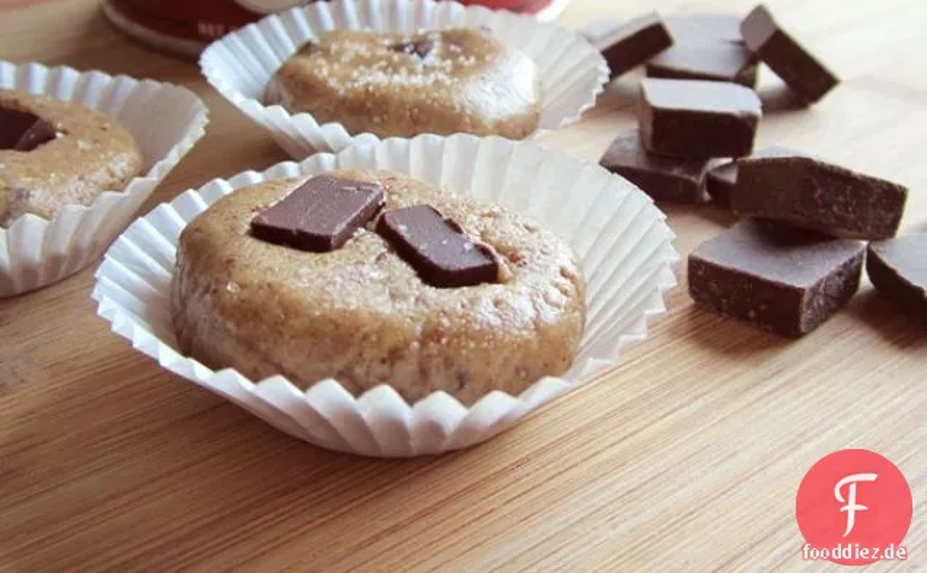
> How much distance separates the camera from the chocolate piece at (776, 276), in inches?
approx. 9.2 in
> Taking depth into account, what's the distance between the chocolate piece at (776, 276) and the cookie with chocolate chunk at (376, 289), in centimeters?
approx. 6.2 cm
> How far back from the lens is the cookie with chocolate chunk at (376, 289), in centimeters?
approx. 20.7 cm
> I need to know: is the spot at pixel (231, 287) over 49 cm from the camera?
no
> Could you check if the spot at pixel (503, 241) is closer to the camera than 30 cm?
yes
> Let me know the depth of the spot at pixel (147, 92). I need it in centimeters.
approx. 28.1 cm
